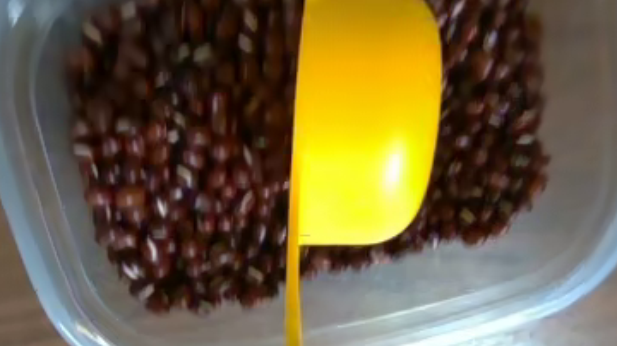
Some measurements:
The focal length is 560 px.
(1) Answer this for the image: the point at [343, 194] closer to the camera than the point at [515, 185]? Answer in JSON.
Solution: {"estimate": true}
(2) Depth estimate for the yellow scoop at [360, 103], please. In inches, please. No need to be exact. Answer in JSON.
Solution: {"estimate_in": 5}
(3) Let me know the depth of the point at [556, 170]. In inches, please. No need to be exact. Answer in JSON.
Solution: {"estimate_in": 9}
